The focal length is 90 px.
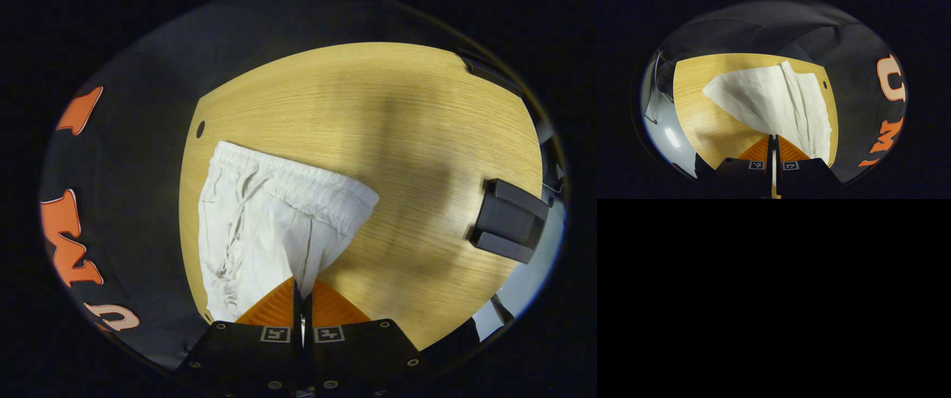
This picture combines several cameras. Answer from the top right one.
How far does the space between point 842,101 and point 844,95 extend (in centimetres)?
4.9

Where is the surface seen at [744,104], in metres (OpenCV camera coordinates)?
(-0.053, 0.006, 0.157)

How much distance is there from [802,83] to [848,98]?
0.41 m

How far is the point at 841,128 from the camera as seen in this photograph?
49.3cm

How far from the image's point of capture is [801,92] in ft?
0.82

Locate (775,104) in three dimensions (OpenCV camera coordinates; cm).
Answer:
(0.5, 0.9, 20.0)

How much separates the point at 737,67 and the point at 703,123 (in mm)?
139

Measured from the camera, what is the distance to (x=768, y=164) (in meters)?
0.06

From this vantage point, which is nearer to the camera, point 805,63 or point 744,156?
point 744,156

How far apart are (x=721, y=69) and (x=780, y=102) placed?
6.08 inches

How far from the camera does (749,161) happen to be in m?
0.06

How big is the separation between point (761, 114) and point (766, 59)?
0.535 feet

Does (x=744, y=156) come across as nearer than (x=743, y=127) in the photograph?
Yes

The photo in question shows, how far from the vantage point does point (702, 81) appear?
4.56 inches

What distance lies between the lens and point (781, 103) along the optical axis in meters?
0.21

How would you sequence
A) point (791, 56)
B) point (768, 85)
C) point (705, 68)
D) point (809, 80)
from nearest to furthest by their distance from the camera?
point (705, 68) < point (768, 85) < point (809, 80) < point (791, 56)

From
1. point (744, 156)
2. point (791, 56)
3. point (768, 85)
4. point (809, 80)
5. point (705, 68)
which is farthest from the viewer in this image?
point (791, 56)

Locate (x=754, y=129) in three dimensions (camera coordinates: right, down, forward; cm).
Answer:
(-3.7, 6.1, 15.8)

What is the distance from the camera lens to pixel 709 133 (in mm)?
110

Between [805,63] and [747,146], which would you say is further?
[805,63]

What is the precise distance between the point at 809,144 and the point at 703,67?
1.171 feet

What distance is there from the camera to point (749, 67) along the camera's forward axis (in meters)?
0.18

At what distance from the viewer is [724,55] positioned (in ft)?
0.48
